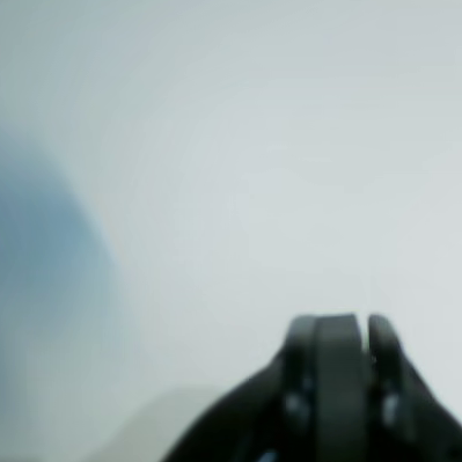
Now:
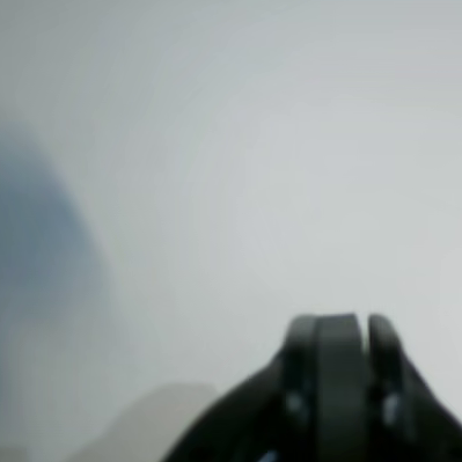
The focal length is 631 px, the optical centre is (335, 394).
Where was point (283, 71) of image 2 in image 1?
[77, 174]
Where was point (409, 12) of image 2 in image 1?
[202, 106]
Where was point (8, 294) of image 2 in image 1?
out of view
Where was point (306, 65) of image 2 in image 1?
[100, 166]
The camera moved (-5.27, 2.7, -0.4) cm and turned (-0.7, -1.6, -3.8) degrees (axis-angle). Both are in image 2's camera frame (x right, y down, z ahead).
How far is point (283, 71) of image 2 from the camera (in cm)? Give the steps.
Same point in image 1: (77, 174)
Lens distortion: small
Without the rotation = (77, 174) rotated by (0.7, 1.6, 3.8) degrees = (111, 152)
Shift in x = 111 − 283 = -172 px
Pixels from centre = 111 − 335 = -224 px
Depth = (focal length × move right − pixels from centre × move ahead) / shift = (631 × (-5.27) − (-224) × (-0.4)) / (-172) = (-3325.37 − 89.6) / (-172) = -3414.97 / (-172) = 19.9 cm
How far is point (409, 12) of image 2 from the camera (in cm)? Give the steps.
Same point in image 1: (202, 106)
Lens distortion: small
Without the rotation = (202, 106) rotated by (0.7, 1.6, 3.8) degrees = (239, 90)
Shift in x = 239 − 409 = -170 px
Pixels from centre = 239 − 335 = -96 px
Depth = (focal length × move right − pixels from centre × move ahead) / shift = (631 × (-5.27) − (-96) × (-0.4)) / (-170) = (-3325.37 − 38.4) / (-170) = -3363.77 / (-170) = 19.8 cm
